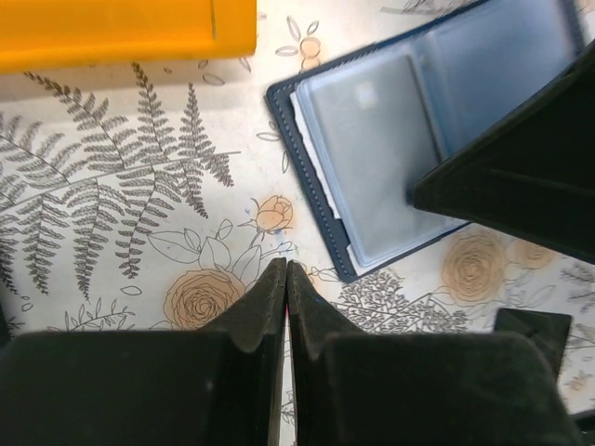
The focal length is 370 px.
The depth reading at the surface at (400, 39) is 17.8 cm.
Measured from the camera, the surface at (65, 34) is 12.4 cm away.
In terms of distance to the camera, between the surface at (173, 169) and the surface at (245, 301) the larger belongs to the surface at (173, 169).
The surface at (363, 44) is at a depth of 17.5 cm.
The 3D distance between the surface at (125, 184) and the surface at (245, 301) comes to 10.1 cm.
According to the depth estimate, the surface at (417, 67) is 18.2 cm from the camera.
